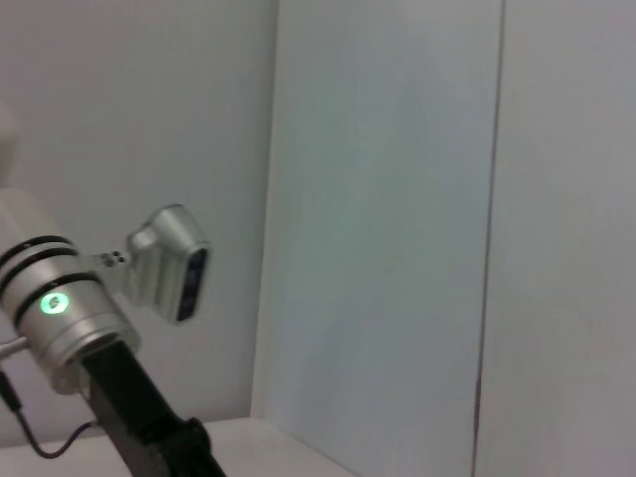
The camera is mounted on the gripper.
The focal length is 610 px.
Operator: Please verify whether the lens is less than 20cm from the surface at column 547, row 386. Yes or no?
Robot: no
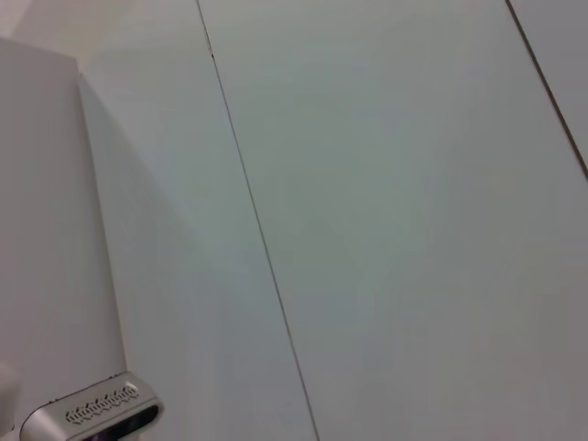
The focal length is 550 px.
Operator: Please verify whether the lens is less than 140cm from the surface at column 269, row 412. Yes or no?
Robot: yes
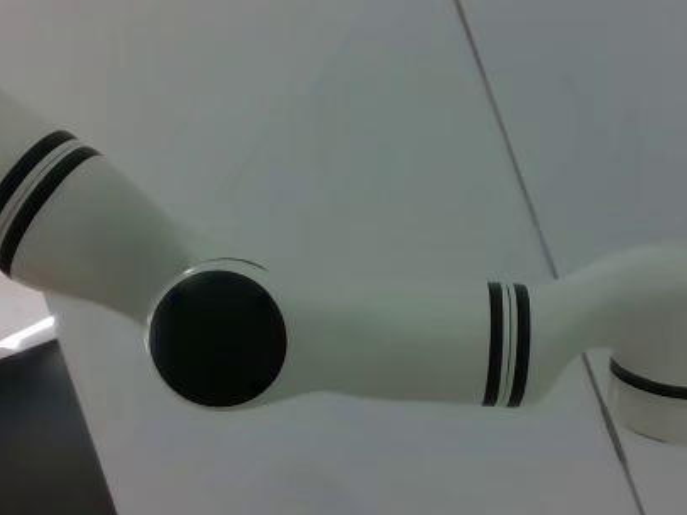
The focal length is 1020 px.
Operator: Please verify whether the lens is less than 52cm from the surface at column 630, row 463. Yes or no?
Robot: no
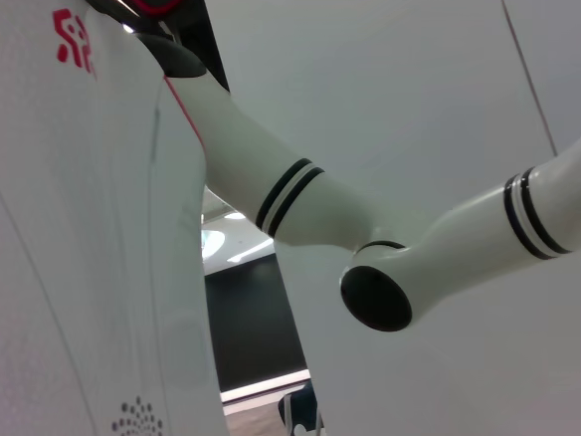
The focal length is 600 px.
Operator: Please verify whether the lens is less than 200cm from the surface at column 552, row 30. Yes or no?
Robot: yes
